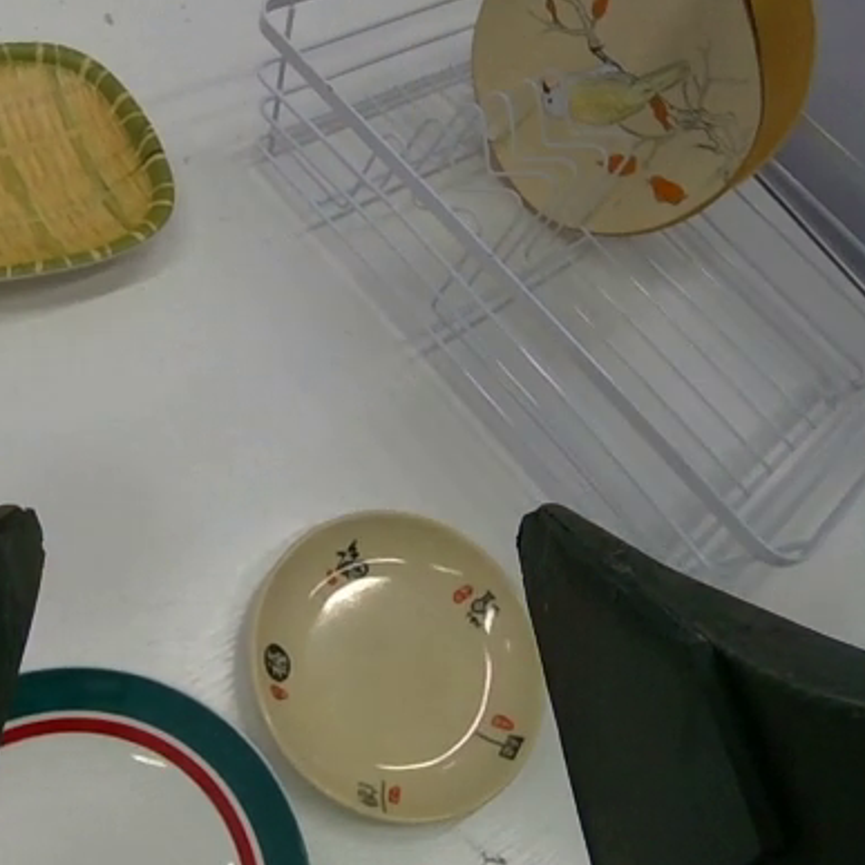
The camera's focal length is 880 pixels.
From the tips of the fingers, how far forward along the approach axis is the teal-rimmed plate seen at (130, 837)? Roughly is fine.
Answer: Around 13 mm.
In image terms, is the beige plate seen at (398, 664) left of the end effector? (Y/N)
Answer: N.
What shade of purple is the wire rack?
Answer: The wire rack isn't purple; it is white.
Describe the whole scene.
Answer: Several dishes with different decorations are on a white surface, along with a white wire rack that holds one of them. A green-edged dish with a woven look sits at the upper left, and a round cream dish with small black and red markings lies near the bottom. Dark gripper fingers reach in from the left and right edges.
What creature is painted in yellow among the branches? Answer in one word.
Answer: Bird
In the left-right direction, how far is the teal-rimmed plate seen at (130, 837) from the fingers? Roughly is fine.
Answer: Left: 71 mm.
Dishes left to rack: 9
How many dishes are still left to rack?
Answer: There are 9 dishes left to rack.
